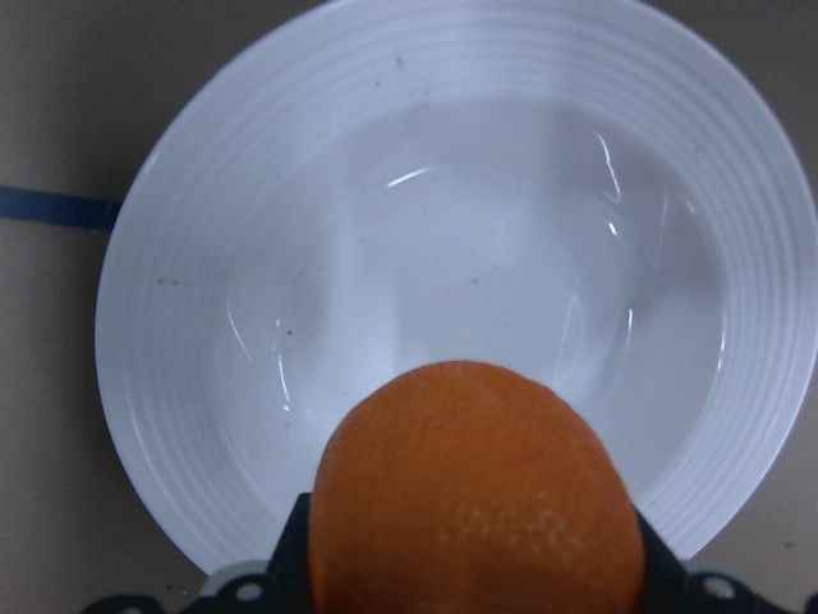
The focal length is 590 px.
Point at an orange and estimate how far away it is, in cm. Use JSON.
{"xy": [469, 498], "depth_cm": 10.4}
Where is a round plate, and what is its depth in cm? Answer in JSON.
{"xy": [543, 188], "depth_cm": 18.3}
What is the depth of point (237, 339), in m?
0.177
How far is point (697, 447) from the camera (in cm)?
20.5
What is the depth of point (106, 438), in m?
0.201
